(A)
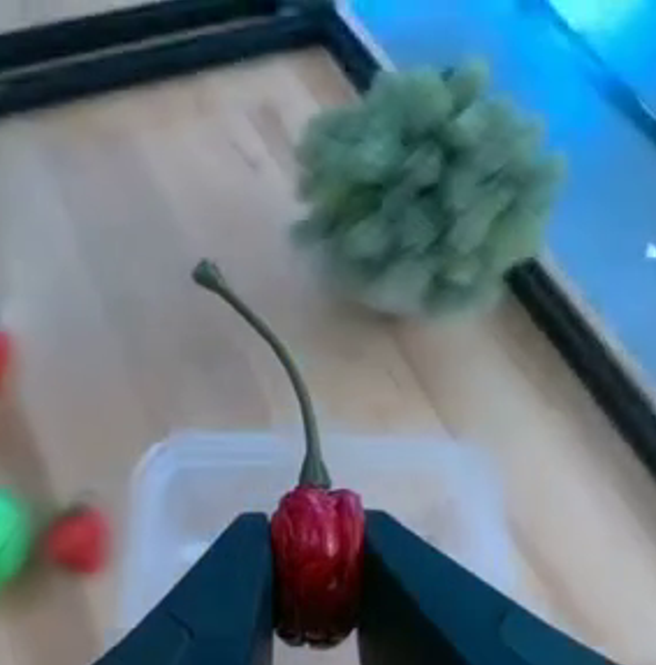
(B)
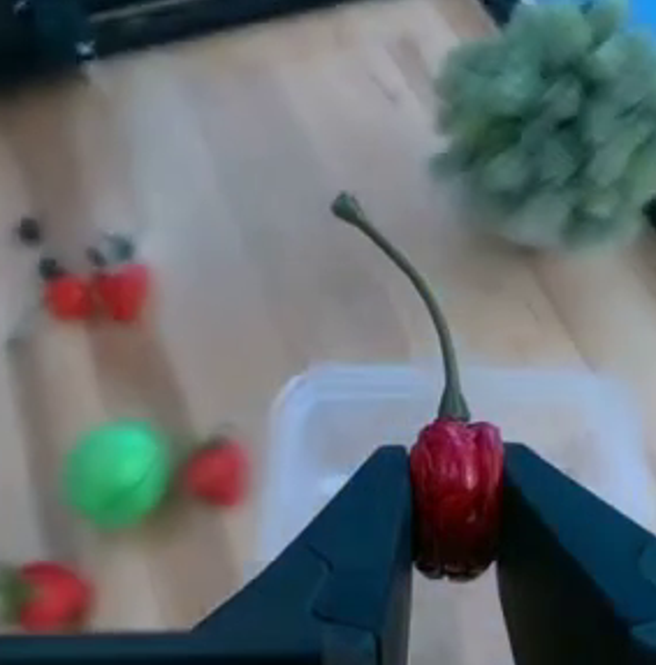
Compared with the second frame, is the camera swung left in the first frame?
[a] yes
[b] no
b
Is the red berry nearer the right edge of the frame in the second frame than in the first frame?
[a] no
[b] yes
b
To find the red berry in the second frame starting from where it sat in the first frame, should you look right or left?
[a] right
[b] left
a
